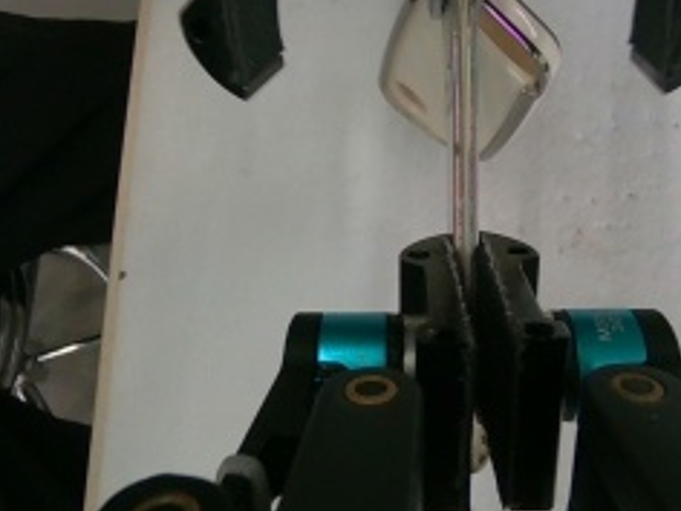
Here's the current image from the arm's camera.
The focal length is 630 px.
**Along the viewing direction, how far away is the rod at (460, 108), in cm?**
10.1

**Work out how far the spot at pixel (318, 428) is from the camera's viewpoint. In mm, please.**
62

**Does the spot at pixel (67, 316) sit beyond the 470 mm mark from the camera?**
Yes.

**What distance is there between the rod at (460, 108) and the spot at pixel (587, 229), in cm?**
15.4

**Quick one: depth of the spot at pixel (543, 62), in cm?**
12.3

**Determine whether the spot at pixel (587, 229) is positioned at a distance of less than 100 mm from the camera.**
No.

